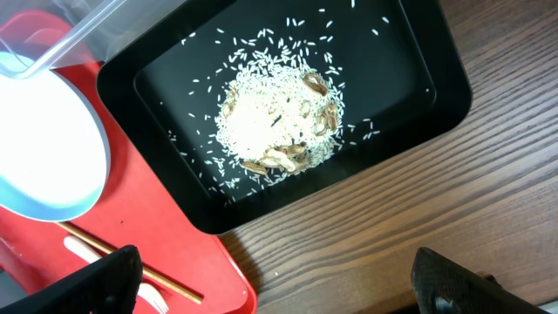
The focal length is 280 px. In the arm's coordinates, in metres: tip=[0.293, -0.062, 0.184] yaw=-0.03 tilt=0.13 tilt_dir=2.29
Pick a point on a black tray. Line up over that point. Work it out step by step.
Black tray: at (407, 91)
Going straight down, the gripper lands at: (294, 129)
Error right in the image ≈ 0.101 m
Error up in the image ≈ 0.037 m
Image right, in the arm's axes = (cos(yaw), sin(yaw)) = (cos(-0.03), sin(-0.03)) = (1.000, -0.030)
Image up, in the arm's axes = (-sin(yaw), cos(yaw)) = (0.030, 1.000)
Move = error right × image right + error up × image up = 0.101 × (1.000, -0.030) + 0.037 × (0.030, 1.000) = (0.102, 0.034) m
New position = tip + move = (0.293, -0.062) + (0.102, 0.034) = (0.395, -0.028) m
Distance to move = √(0.102² + 0.034²) = 0.108 m
Lined up before the move (within 0.02 m)? 0.108 ≥ 0.02, so no
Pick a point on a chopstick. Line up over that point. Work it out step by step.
Chopstick: at (150, 273)
Going straight down, the gripper lands at: (294, 129)
Error right in the image ≈ -0.178 m
Error up in the image ≈ -0.194 m
Image right, in the arm's axes = (cos(yaw), sin(yaw)) = (cos(-0.03), sin(-0.03)) = (1.000, -0.030)
Image up, in the arm's axes = (-sin(yaw), cos(yaw)) = (0.030, 1.000)
Move = error right × image right + error up × image up = -0.178 × (1.000, -0.030) + (-0.194) × (0.030, 1.000) = (-0.184, -0.189) m
New position = tip + move = (0.293, -0.062) + (-0.184, -0.189) = (0.109, -0.251) m
Distance to move = √((-0.184)² + (-0.189)²) = 0.264 m
Lined up before the move (within 0.02 m)? 0.264 ≥ 0.02, so no
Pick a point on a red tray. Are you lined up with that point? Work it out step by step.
Red tray: at (136, 217)
Going straight down, the gripper lands at: (294, 129)
Error right in the image ≈ -0.185 m
Error up in the image ≈ -0.116 m
Image right, in the arm's axes = (cos(yaw), sin(yaw)) = (cos(-0.03), sin(-0.03)) = (1.000, -0.030)
Image up, in the arm's axes = (-sin(yaw), cos(yaw)) = (0.030, 1.000)
Move = error right × image right + error up × image up = -0.185 × (1.000, -0.030) + (-0.116) × (0.030, 1.000) = (-0.188, -0.110) m
New position = tip + move = (0.293, -0.062) + (-0.188, -0.110) = (0.105, -0.172) m
Distance to move = √((-0.188)² + (-0.110)²) = 0.218 m
Lined up (within 0.02 m)? 0.218 ≥ 0.02, so no
